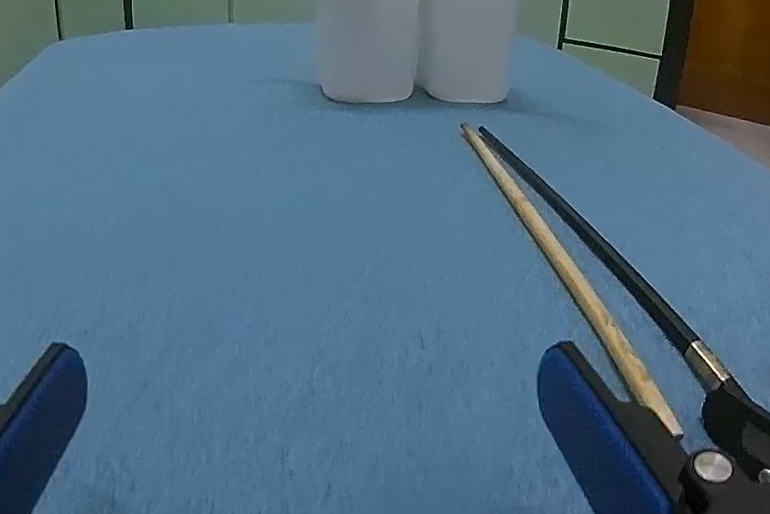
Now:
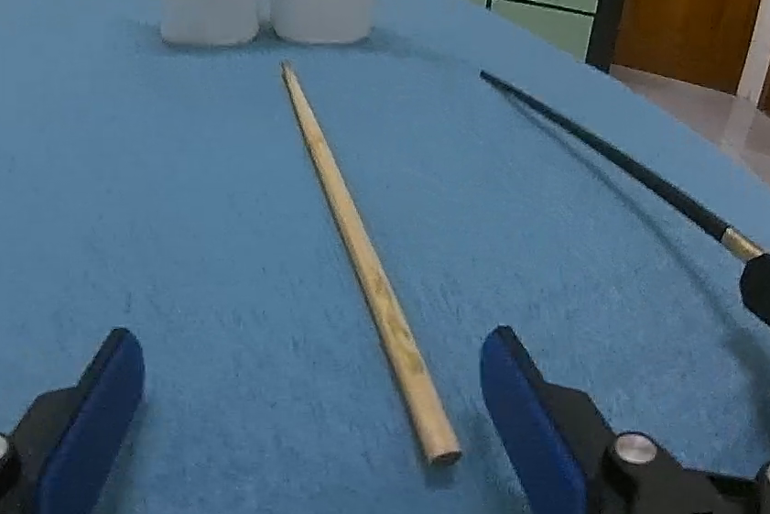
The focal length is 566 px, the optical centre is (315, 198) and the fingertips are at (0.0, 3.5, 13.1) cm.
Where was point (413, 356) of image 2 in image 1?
[646, 370]
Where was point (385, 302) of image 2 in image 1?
[614, 331]
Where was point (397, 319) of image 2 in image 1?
[625, 343]
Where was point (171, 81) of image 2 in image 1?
[335, 136]
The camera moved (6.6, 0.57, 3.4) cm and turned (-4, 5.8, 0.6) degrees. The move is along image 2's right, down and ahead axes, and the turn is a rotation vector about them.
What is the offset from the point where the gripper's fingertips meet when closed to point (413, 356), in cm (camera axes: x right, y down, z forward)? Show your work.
Match in image 1: (646, 370)
Lens distortion: too large to triangulate
Estimated depth ≈ 13.2 cm
Right of the camera ≈ 2.4 cm
Down from the camera ≈ 3.8 cm
From the fingertips = (right, down, depth) - fingertips = (2.4, 3.8, 13.2) - (0.0, 3.5, 13.1) = (2.4, 0.3, 0.1) cm
Would closing now pinch that exact spot? maybe
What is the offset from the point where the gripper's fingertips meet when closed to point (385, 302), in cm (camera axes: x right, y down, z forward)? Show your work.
Match in image 1: (614, 331)
Lens distortion: too large to triangulate
Estimated depth ≈ 14.9 cm
Right of the camera = (x - centre x) · depth / focal length = (385 - 315) · 14.9 / 566 = 1.8 cm
Down from the camera = (y - centre y) · depth / focal length = (302 - 198) · 14.9 / 566 = 2.7 cm
From the fingertips = (right, down, depth) - fingertips = (1.8, 2.7, 14.9) - (0.0, 3.5, 13.1) = (1.8, -0.8, 1.8) cm
Would closing now pinch that exact spot? no
